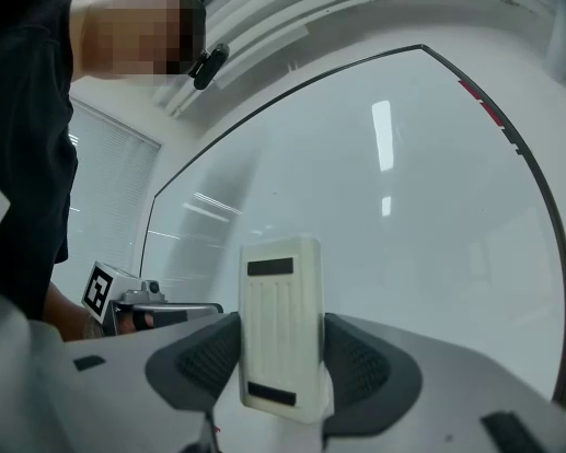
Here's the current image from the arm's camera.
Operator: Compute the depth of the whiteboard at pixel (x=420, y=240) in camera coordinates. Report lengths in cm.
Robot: 16.1 cm
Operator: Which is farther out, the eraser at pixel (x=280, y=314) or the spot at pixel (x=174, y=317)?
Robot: the spot at pixel (x=174, y=317)
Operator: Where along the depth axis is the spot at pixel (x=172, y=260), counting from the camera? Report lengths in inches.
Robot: 17.6 in
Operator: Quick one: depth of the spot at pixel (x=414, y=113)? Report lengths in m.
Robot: 0.195 m
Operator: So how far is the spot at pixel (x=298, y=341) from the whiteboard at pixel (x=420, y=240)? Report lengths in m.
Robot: 0.175 m
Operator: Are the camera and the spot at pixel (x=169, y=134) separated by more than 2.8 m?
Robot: no
